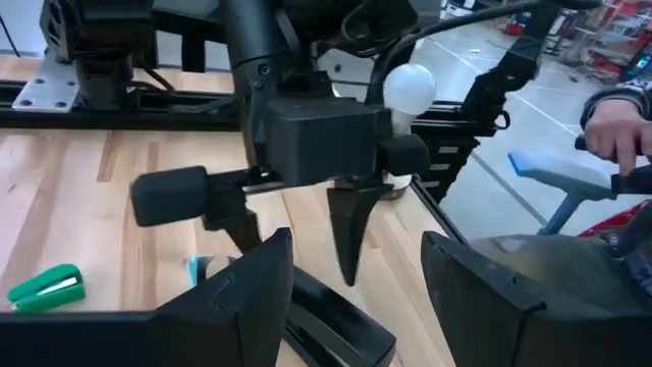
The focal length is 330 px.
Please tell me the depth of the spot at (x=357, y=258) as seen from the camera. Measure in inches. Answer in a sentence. The scene depth at the spot at (x=357, y=258) is 9.6 inches.
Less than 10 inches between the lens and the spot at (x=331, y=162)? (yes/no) yes
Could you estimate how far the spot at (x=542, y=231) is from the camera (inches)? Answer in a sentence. Seen from the camera, the spot at (x=542, y=231) lies at a depth of 34.8 inches.
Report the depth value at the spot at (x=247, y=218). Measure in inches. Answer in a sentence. Measured from the camera, the spot at (x=247, y=218) is 8.0 inches away.
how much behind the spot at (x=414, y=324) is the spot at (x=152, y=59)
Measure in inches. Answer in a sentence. Measured from the camera, the spot at (x=152, y=59) sits behind the spot at (x=414, y=324) by 14.8 inches.
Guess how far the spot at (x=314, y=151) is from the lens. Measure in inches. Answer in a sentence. Seen from the camera, the spot at (x=314, y=151) lies at a depth of 6.2 inches.
